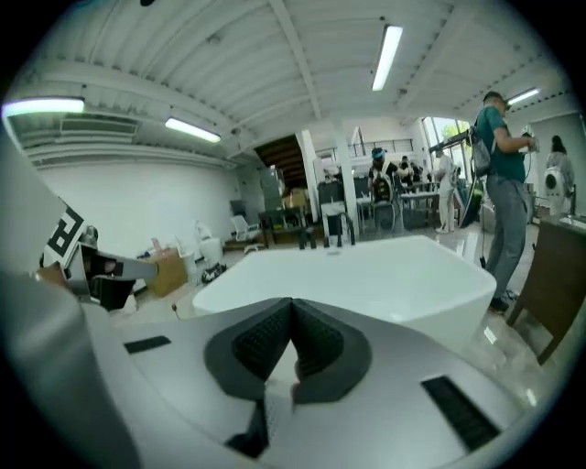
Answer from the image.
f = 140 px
What's the depth of the tub at pixel (366, 275) in this frame? Give it in feet. Digits only.
Answer:
2.1
Judging from the image, how far is the tub at pixel (366, 275) from pixel (341, 145)? Give it in feet. Digits only.
Answer:
10.0
How far is it from pixel (355, 206) over to pixel (176, 176)? Give it in feet. Digits only.
Answer:
14.0
From the camera's viewpoint, is pixel (298, 169) closer in than pixel (341, 145)?
Answer:
No.
I'm wondering how far pixel (223, 117) is from pixel (298, 169). Give it in feet. Digits only.
Answer:
9.3
